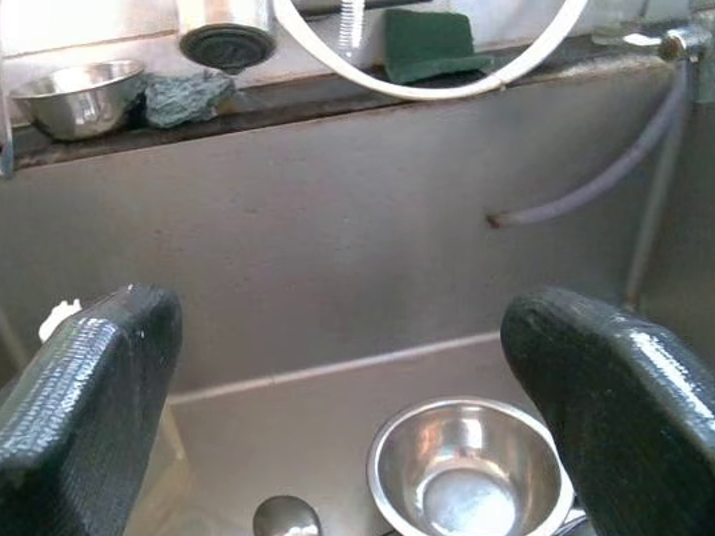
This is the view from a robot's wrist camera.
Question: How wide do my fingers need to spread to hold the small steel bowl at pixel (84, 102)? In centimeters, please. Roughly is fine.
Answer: 7 cm.

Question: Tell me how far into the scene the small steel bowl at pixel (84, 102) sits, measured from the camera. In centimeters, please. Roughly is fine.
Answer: 31 cm.

